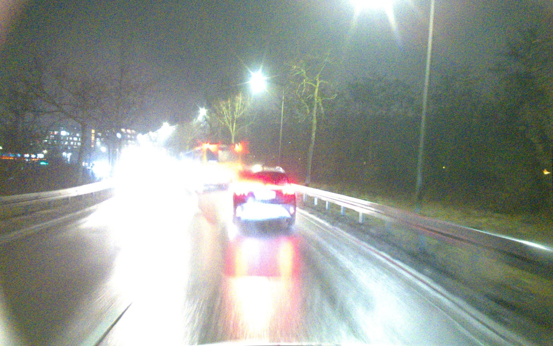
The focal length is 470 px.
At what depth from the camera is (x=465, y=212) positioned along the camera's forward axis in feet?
65.8

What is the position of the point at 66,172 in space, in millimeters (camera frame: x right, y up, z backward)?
(-15024, -137, -32637)

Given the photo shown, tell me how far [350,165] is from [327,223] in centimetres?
3464

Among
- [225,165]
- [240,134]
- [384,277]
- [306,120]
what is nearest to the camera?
[384,277]

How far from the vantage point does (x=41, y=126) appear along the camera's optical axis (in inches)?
1269

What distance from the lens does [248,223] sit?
37.0 feet

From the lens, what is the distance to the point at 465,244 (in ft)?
20.9

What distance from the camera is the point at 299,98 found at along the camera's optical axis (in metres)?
24.1

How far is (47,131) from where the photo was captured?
32511 mm

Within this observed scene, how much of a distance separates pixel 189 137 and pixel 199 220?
185ft

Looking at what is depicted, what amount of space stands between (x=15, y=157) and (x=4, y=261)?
53.8 ft

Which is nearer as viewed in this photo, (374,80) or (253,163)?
(253,163)

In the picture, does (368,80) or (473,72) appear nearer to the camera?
(473,72)

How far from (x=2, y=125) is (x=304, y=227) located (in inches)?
1084

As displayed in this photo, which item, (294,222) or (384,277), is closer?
(384,277)

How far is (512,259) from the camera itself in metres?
5.27

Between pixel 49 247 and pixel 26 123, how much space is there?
2567 cm

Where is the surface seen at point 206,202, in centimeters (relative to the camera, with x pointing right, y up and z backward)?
(-481, -197, -2989)

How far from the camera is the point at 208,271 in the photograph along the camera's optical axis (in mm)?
7247

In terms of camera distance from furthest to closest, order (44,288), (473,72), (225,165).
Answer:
(473,72), (225,165), (44,288)

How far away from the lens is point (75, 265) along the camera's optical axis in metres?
7.55

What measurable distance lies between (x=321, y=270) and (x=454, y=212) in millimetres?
14661

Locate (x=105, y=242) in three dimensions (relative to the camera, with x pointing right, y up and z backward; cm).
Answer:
(-381, -149, -1010)
